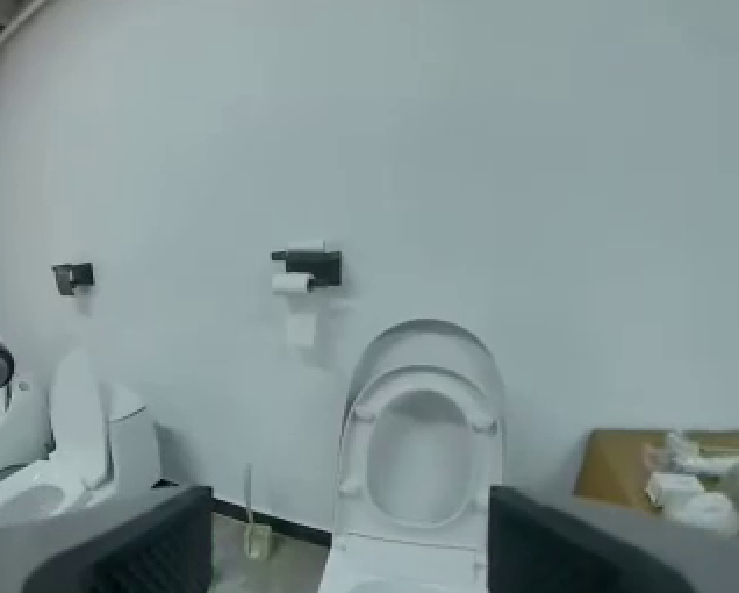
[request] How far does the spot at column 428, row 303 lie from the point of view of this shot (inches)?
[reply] The camera is 35.3 inches from the spot at column 428, row 303.
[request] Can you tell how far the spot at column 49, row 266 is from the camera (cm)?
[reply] I'd say 130.4 centimeters.
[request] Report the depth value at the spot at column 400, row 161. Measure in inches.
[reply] Depth: 33.6 inches.
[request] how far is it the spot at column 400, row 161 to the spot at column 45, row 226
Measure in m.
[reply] Straight line: 1.660 meters.
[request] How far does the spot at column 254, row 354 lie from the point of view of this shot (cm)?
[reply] It's about 106.4 centimeters away.
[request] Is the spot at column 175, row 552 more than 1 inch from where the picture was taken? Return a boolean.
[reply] True
